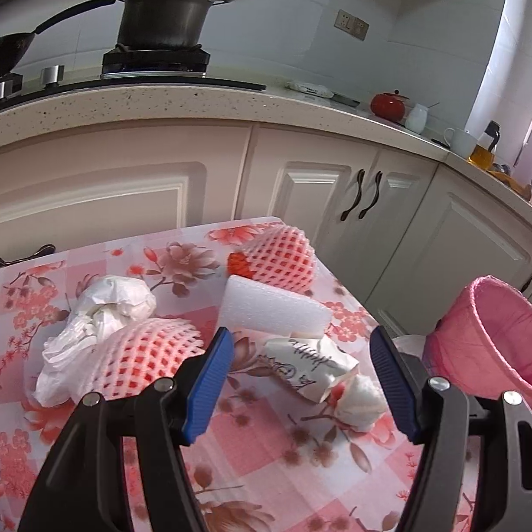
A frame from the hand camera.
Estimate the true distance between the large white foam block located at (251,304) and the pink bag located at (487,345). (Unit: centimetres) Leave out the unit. 25.5
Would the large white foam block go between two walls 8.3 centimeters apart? yes
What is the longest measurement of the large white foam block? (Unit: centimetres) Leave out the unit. 8.5
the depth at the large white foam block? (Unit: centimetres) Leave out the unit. 20.2
